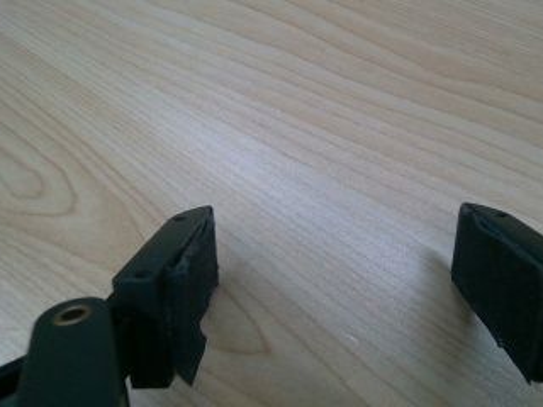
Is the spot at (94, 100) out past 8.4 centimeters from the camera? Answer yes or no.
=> Yes
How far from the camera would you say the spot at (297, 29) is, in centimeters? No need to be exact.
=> 16
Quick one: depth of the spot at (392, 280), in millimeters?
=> 104
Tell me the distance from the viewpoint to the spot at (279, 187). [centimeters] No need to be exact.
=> 12
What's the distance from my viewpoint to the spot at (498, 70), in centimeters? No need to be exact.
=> 14
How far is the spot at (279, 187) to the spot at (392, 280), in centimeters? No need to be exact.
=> 5
